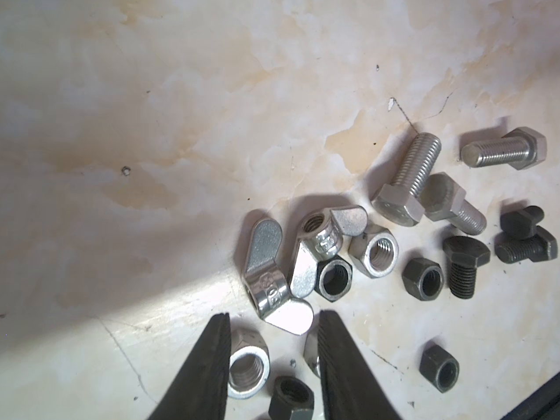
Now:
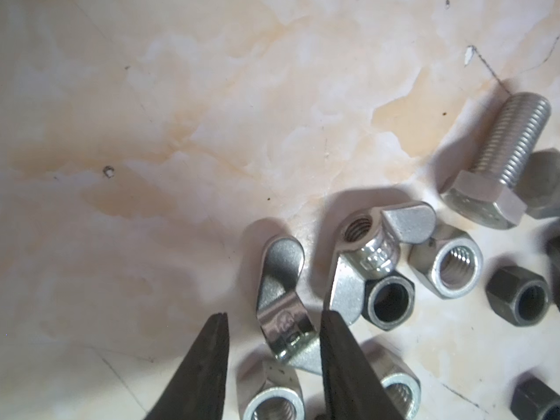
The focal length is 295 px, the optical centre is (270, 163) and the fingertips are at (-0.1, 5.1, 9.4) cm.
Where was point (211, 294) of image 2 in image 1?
[201, 272]
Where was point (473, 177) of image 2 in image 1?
[392, 189]
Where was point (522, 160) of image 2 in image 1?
[423, 178]
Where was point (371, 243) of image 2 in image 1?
[322, 233]
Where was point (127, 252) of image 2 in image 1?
[134, 237]
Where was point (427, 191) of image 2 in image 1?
[362, 199]
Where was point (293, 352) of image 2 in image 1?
[271, 305]
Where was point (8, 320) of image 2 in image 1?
[25, 292]
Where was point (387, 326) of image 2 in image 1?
[332, 298]
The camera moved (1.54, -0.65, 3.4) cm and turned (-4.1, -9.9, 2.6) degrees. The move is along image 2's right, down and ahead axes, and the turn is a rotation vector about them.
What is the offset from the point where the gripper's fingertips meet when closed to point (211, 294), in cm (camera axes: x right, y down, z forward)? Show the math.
Same point in image 1: (201, 272)
Lens distortion: small
With the camera's turn undone = (201, 272) rotated by (4.1, 9.9, -2.6) degrees = (258, 248)
Disparity in x = 258 - 211 = 47 px
Pixels from centre = 258 - 270 = -12 px
Depth = (focal length * move right - pixels from centre * move ahead) / disparity = (295 * 1.54 - (-12) * 3.4) / 47 = (454.3 - (-40.8)) / 47 = 495.1 / 47 = 10.5 cm
Right of the camera: about -2.1 cm
Down from the camera: about 4.3 cm
From the fingertips = (right, down, depth) - fingertips = (-2.1, 4.3, 10.5) - (-0.1, 5.1, 9.4) = (-2.0, -0.8, 1.1) cm
Between the fingers? maybe
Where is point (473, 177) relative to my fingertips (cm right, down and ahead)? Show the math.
Same point in image 1: (392, 189)
Lens distortion: small
With the camera's turn undone = (392, 189) rotated by (4.1, 9.9, -2.6) degrees = (457, 162)
Disparity in x = 457 - 473 = -16 px
Pixels from centre = 457 - 270 = 187 px
Depth = (focal length * move right - pixels from centre * move ahead) / disparity = (295 * 1.54 - 187 * 3.4) / (-16) = (454.3 - 635.8) / (-16) = -181.5 / (-16) = 11.3 cm
Right of the camera = (x - centre x) * depth / focal length = (473 - 270) * 11.3 / 295 = 7.8 cm
Down from the camera = (y - centre y) * depth / focal length = (177 - 163) * 11.3 / 295 = 0.5 cm
From the fingertips = (right, down, depth) - fingertips = (7.8, 0.5, 11.3) - (-0.1, 5.1, 9.4) = (7.9, -4.6, 1.9) cm
Between the fingers? no
